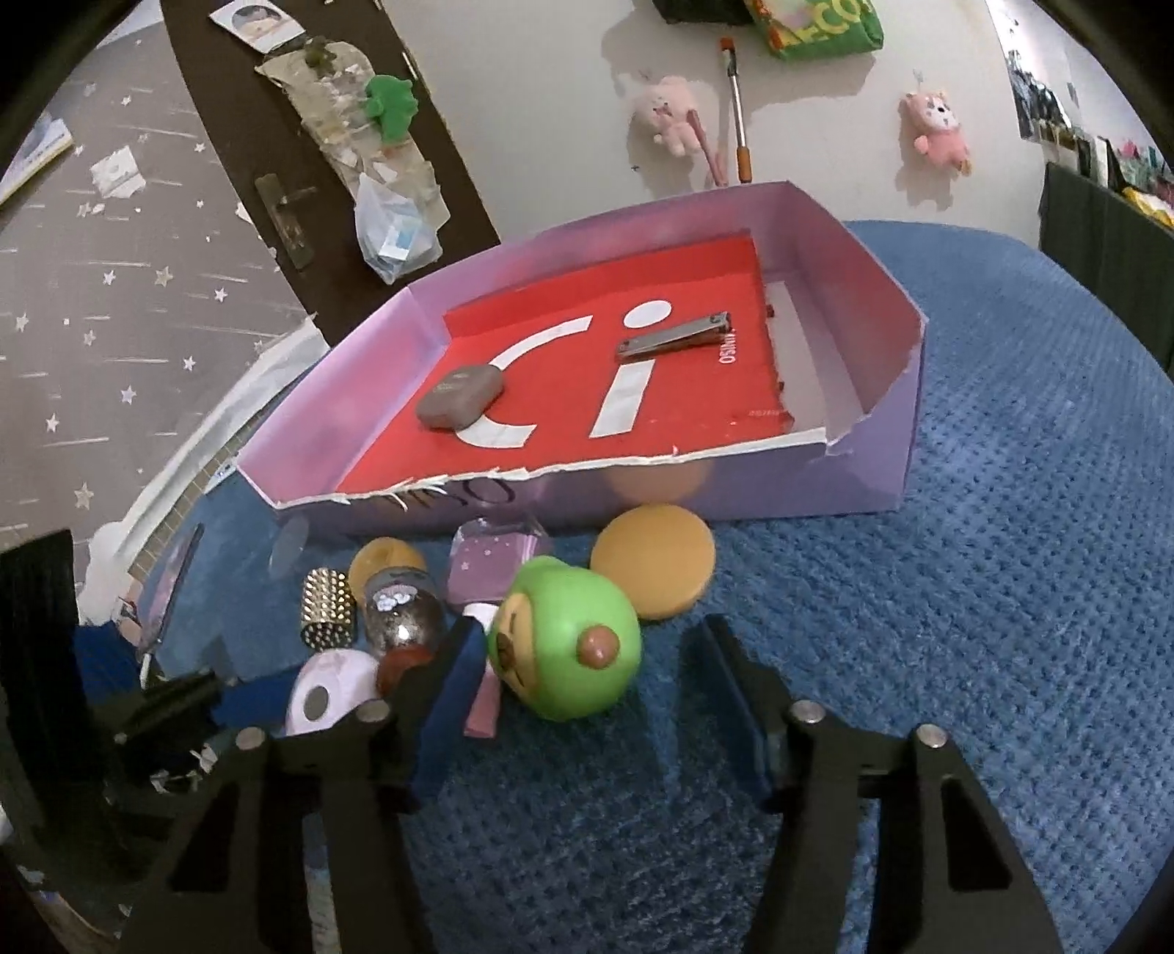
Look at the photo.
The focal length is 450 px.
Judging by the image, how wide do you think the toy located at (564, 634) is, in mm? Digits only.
35

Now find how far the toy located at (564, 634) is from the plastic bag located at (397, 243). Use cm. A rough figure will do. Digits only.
107

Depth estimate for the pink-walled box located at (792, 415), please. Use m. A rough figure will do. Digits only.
0.17

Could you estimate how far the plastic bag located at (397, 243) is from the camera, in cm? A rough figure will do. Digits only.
83

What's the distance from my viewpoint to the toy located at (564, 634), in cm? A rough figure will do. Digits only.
10

